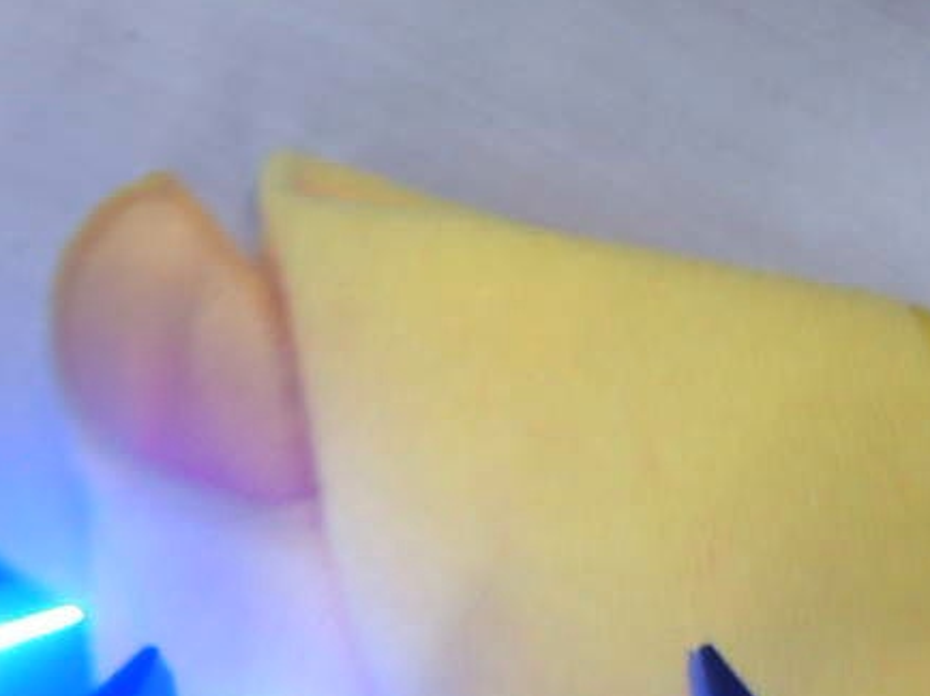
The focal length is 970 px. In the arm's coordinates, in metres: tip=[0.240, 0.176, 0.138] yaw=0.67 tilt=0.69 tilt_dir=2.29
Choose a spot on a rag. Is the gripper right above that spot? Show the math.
Rag: pixel (639, 478)
Where the gripper would land: (502, 534)
Gap right in the image ~ 0.028 m
Gap up in the image ~ 0.012 m
Image right, in the arm's axes = (cos(yaw), sin(yaw)) = (cos(0.67), sin(0.67)) = (0.784, 0.621)
Image up, in the arm's axes = (-sin(yaw), cos(yaw)) = (-0.621, 0.784)
Move = gap right * image right + gap up * image up = 0.028 * (0.784, 0.621) + 0.012 * (-0.621, 0.784) = (0.015, 0.027) m
Goal = tip + move = (0.240, 0.176) + (0.015, 0.027) = (0.255, 0.203) m
Length of the move = sqrt(0.015**2 + 0.027**2) = 0.031 m
Lined up (within 0.02 m)? 0.031 >= 0.02, so no
